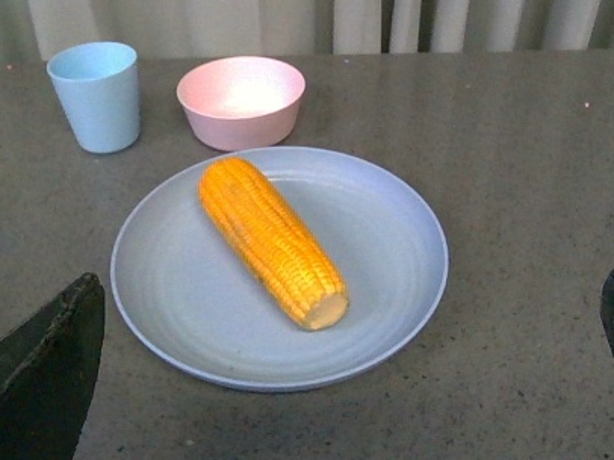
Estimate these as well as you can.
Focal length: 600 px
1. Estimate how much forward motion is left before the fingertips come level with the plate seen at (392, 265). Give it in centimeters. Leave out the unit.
24.8
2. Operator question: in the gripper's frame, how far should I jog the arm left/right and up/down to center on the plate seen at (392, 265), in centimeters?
5.4 to the right; 20.8 down
